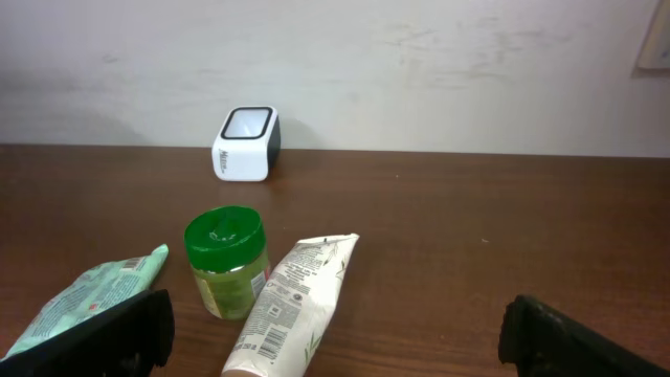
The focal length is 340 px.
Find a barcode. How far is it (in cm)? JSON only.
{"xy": [275, 338], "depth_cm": 23.8}
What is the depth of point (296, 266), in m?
0.318
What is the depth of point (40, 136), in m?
0.755
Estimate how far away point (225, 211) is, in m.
0.310
